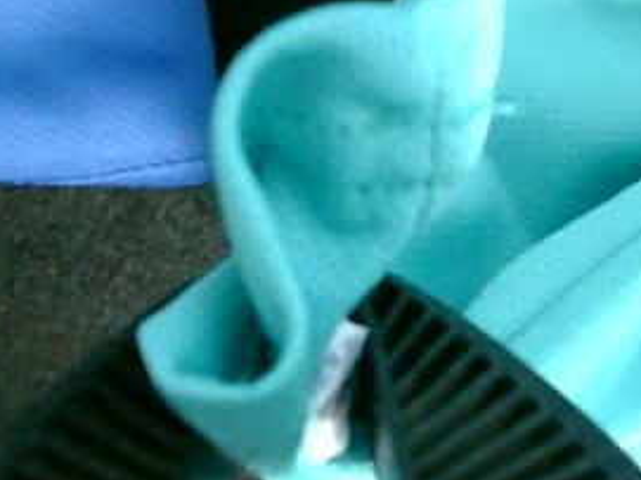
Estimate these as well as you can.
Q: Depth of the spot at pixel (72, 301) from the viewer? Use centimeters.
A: The spot at pixel (72, 301) sits about 23.2 cm away.
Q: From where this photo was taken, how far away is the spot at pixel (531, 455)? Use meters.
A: Maybe 0.095 m.
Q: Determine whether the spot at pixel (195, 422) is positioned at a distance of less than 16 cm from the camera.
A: yes
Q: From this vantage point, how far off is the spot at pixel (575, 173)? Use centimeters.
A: Estimated at 17.4 cm.
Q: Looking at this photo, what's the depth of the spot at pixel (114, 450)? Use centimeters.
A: The depth is 9.9 cm.
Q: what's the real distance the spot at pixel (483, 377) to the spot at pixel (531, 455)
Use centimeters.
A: 1.2 cm
